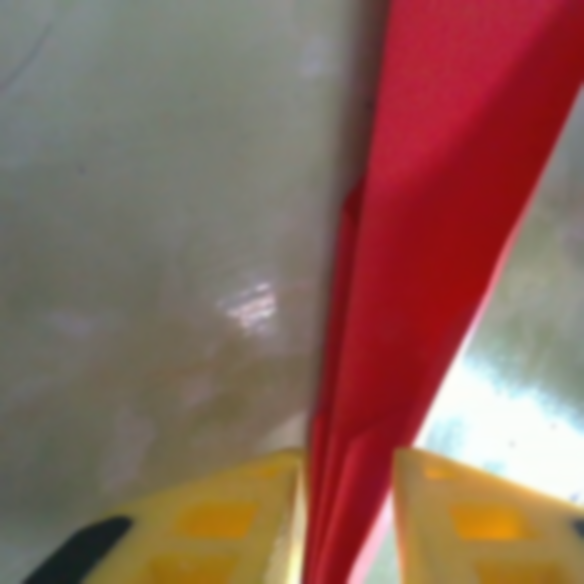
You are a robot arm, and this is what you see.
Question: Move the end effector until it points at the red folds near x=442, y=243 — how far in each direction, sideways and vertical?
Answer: right 22 millimeters, then up 27 millimeters

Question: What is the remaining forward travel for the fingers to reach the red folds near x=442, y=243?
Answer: 37 millimeters

